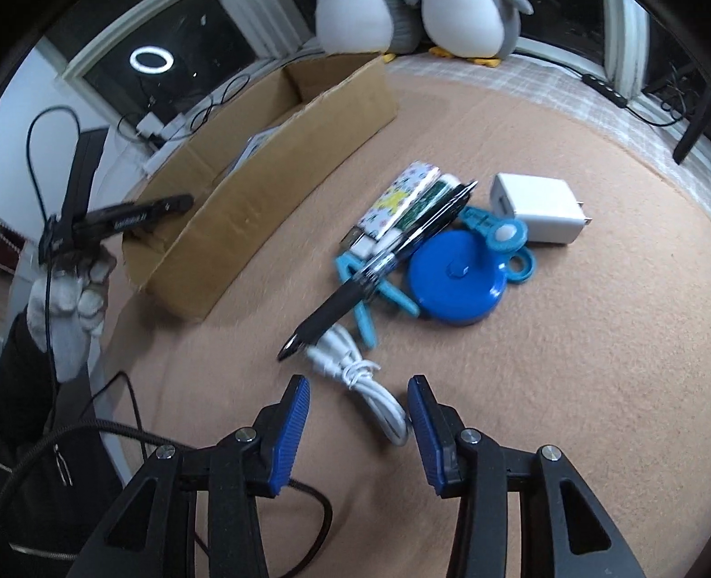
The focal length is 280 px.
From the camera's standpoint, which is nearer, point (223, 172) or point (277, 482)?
point (277, 482)

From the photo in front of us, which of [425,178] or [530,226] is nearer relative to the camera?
[530,226]

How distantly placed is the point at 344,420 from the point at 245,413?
0.065 metres

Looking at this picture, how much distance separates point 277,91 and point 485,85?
0.780 ft

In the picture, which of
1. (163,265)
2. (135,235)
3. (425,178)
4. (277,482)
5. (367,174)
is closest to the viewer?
(277,482)

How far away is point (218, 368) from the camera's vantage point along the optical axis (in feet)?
0.553

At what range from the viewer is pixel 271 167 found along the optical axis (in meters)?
0.161

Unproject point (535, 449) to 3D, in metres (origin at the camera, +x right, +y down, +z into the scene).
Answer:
(0.083, 0.072, 0.092)

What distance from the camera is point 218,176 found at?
10.98 inches

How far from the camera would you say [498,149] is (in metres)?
0.170

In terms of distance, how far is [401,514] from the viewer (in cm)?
9.9

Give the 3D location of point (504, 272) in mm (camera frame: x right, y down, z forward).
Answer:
(72, -9, 121)

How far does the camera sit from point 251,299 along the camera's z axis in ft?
0.599

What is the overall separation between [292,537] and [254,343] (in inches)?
4.84

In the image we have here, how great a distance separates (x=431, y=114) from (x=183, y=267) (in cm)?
23.4

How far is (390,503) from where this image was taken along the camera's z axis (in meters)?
0.103

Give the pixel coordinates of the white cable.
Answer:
(374, 394)

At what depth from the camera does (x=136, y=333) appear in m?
0.226
